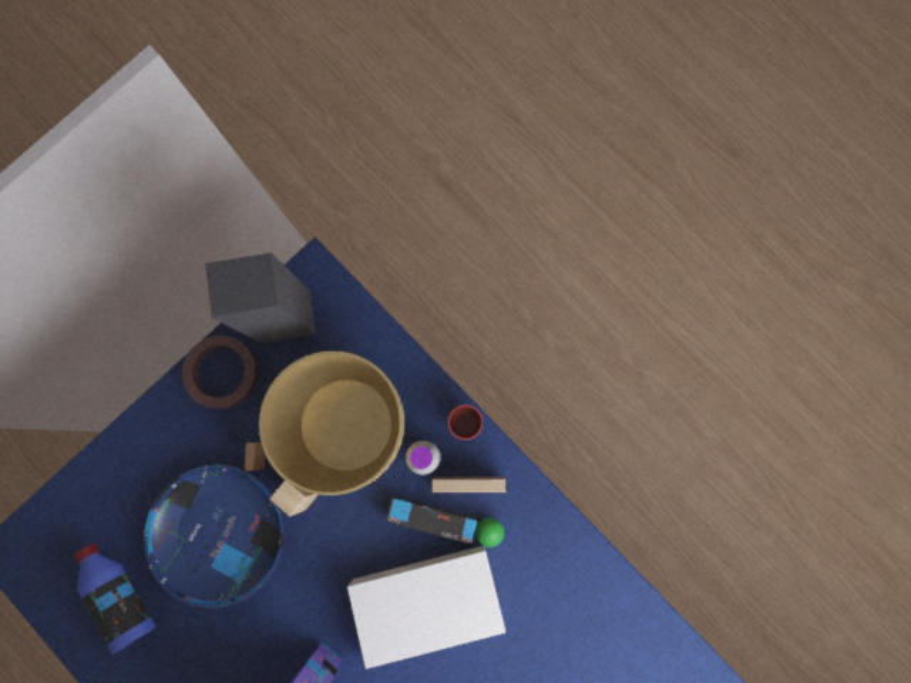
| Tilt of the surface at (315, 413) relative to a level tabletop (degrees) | 0 |
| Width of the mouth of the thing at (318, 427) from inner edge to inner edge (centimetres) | 17.7 |
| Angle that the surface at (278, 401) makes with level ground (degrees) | 84 |
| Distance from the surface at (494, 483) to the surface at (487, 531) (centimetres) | 7.5 |
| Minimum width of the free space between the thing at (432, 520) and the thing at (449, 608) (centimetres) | 1.0 |
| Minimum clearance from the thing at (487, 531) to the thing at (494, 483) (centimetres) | 3.8 |
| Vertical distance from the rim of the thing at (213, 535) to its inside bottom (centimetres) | 2.4 |
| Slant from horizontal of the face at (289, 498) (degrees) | 1 |
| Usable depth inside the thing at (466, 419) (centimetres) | 6.0 |
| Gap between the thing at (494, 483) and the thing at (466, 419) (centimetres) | 5.3 |
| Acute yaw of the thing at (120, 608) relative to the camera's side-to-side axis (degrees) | 57 |
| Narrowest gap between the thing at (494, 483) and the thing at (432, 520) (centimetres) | 2.4 |
